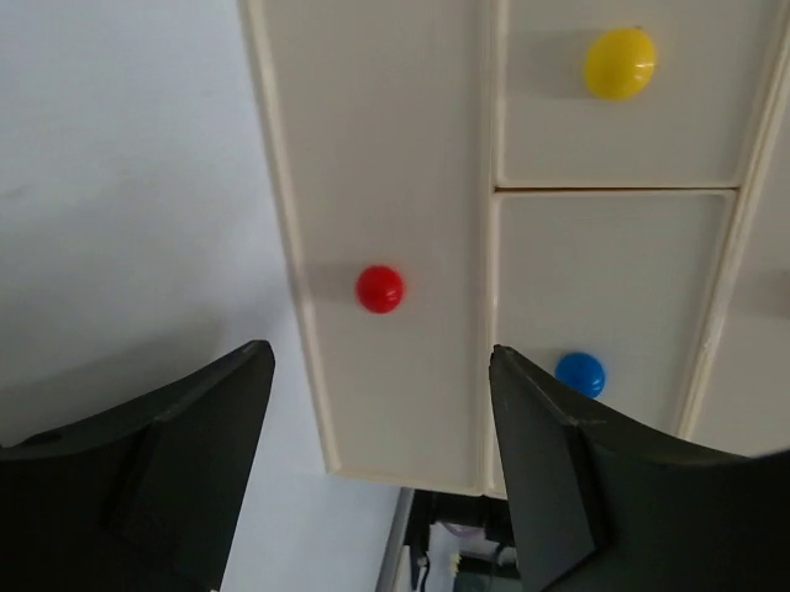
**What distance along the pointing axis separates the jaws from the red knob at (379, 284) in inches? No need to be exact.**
Close to 2 inches.

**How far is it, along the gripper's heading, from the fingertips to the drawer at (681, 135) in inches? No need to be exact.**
2 inches in the pointing direction.

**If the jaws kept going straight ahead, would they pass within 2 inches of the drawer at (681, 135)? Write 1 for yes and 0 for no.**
0

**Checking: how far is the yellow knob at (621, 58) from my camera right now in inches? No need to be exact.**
5 inches, roughly.

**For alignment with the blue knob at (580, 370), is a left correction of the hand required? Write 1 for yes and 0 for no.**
0

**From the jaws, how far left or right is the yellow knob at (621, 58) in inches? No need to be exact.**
It comes to 3 inches to the right.

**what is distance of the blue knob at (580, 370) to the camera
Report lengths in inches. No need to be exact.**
About 8 inches.

